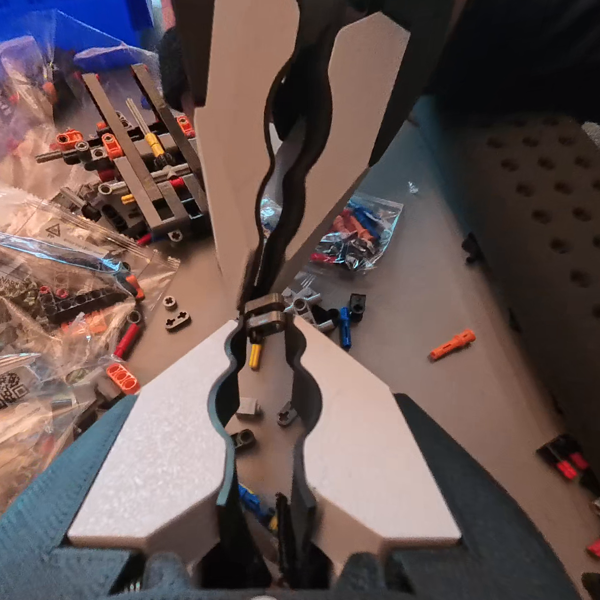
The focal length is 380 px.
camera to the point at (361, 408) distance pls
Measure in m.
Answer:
About 0.088 m.
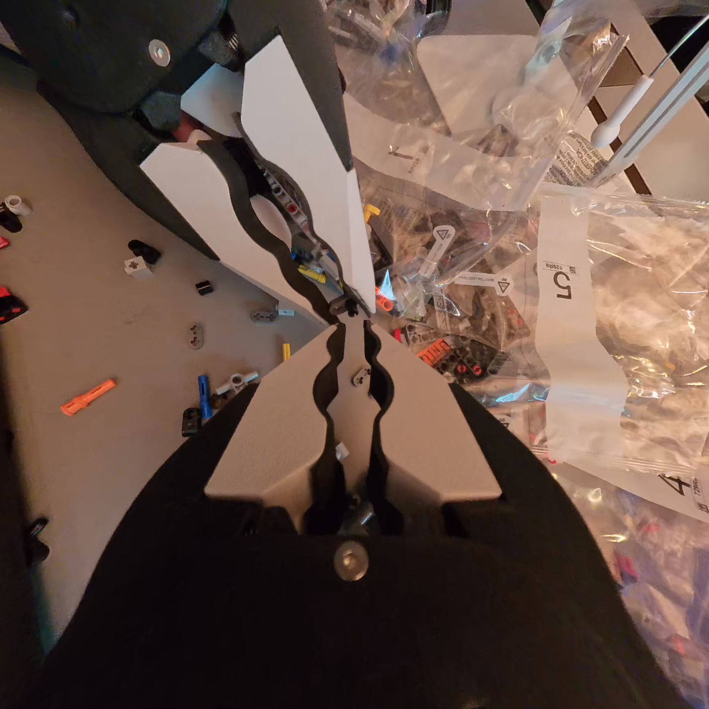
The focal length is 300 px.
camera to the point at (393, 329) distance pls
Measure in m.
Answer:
About 0.203 m.
